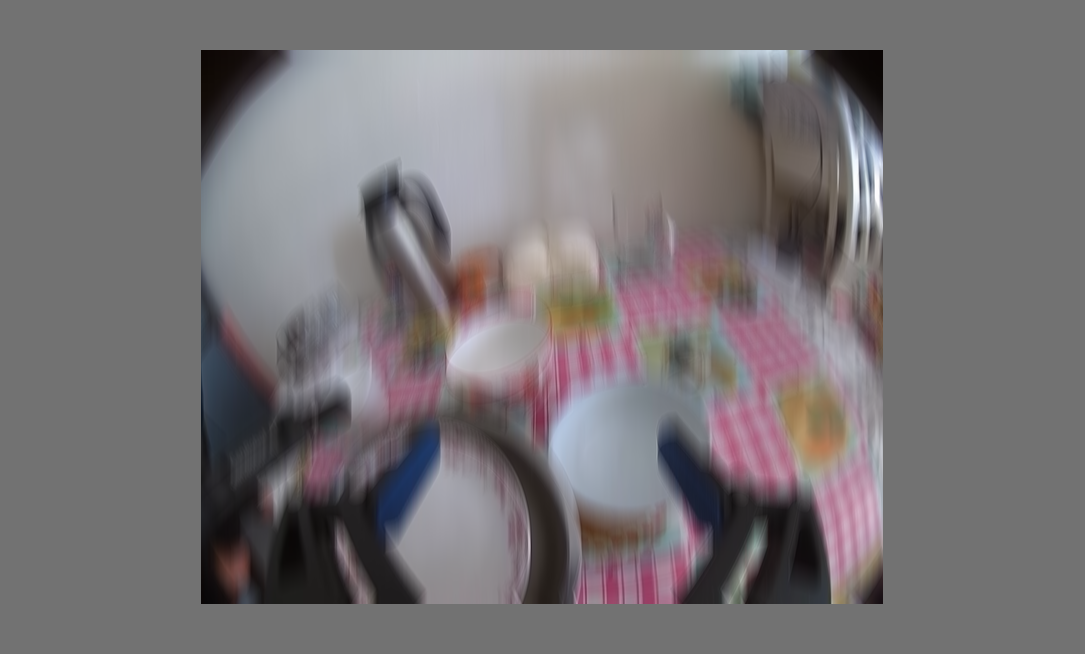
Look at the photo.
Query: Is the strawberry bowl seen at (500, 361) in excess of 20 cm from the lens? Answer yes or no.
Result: yes
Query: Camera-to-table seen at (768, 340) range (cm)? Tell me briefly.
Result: The table seen at (768, 340) sits about 24.3 cm away.
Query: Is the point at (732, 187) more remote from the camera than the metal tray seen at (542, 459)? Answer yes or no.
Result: yes
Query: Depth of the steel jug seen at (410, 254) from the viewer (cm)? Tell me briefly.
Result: About 37.2 cm from the camera.
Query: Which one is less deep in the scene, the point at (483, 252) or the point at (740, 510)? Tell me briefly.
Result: The point at (740, 510) is in front.
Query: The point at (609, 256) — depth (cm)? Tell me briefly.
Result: Close to 47.5 cm.
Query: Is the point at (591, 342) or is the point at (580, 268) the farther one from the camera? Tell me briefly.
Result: The point at (580, 268), it's more distant.
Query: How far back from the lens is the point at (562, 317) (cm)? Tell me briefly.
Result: Somewhere near 35.9 cm.
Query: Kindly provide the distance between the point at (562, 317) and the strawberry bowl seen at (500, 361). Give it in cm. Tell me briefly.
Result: Around 10.6 cm, point to point.
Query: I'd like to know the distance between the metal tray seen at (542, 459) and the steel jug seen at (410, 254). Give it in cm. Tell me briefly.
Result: approx 38.3 cm
